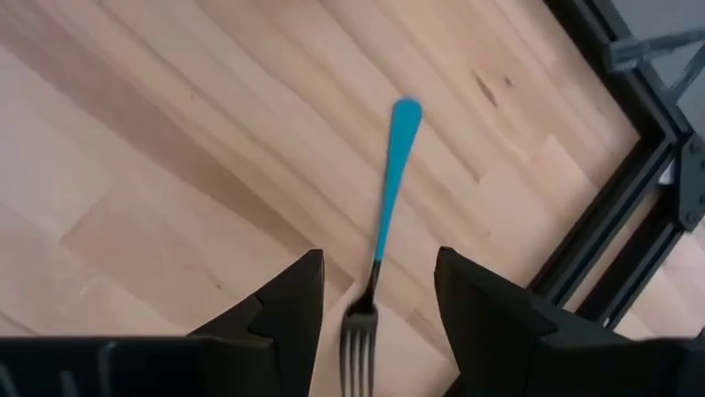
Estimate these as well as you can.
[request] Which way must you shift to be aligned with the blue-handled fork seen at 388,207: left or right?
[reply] For the blue-handled fork seen at 388,207, it's right.
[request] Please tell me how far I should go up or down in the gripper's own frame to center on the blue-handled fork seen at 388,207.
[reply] You'd move 36 mm down.
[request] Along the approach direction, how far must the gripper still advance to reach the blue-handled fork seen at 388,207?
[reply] Still 134 mm.
